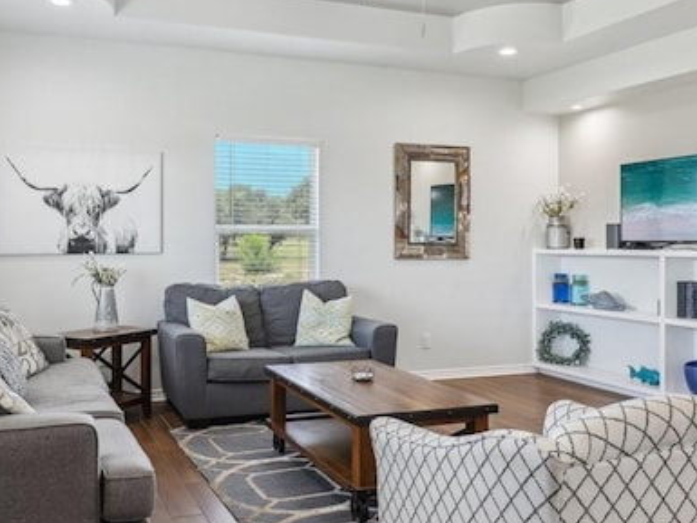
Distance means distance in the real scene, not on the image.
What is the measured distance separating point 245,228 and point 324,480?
2.42 metres

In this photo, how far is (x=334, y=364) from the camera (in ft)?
13.2

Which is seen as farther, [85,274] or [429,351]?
[429,351]

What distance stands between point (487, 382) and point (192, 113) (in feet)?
10.8

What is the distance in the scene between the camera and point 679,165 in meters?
5.35

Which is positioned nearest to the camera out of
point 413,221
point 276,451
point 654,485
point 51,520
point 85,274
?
point 654,485

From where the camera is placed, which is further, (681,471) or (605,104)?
(605,104)

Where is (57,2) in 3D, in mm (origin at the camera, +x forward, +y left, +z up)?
(3961, 1762, 1567)

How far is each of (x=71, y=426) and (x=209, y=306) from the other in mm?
2559

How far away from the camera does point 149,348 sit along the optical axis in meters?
4.60

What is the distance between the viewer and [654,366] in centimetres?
571

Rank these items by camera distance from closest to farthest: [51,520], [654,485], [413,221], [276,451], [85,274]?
[654,485]
[51,520]
[276,451]
[85,274]
[413,221]

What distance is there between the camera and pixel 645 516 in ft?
5.70

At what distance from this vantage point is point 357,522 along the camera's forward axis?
9.73 feet

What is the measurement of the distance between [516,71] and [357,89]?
140cm

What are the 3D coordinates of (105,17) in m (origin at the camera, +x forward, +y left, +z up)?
(4.27, 1.57, 1.58)

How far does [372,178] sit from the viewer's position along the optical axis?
5.79m

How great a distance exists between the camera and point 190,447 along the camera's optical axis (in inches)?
154

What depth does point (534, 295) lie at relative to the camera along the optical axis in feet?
21.3

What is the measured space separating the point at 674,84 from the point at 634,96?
0.43 meters

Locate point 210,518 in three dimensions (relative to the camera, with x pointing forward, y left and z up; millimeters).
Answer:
(2976, 599, -1108)

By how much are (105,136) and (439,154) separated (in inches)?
110

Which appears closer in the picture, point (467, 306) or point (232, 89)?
point (232, 89)
